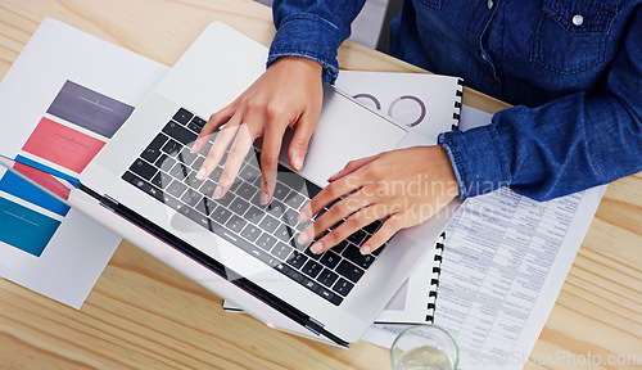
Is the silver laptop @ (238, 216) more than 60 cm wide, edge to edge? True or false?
False.
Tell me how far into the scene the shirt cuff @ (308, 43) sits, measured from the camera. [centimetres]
94
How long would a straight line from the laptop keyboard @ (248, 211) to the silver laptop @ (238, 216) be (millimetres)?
12
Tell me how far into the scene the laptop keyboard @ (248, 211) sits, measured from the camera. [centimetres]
88
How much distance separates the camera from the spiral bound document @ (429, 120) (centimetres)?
95
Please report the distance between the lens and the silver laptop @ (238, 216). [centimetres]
87
